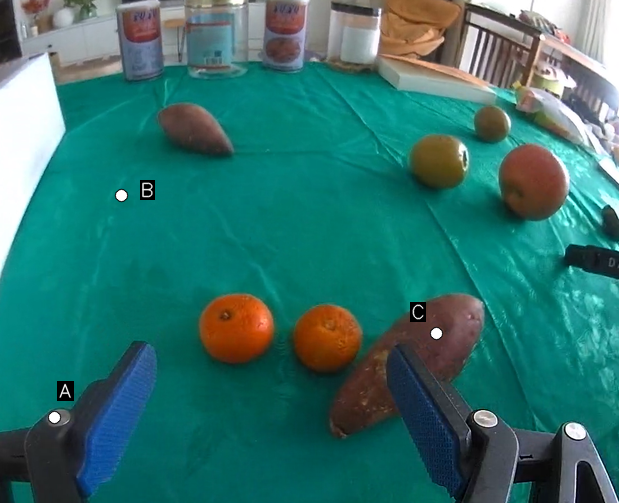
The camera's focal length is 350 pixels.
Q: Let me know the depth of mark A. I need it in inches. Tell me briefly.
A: The camera is separated from mark A by 2.4 in.
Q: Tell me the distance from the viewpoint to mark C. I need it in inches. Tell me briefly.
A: Mark C lies at roughly 5.4 in from the camera.
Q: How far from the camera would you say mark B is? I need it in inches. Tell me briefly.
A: Mark B sits 9.1 in from the camera.
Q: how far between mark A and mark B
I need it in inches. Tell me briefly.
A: The distance of mark A from mark B is about 8.2 in.
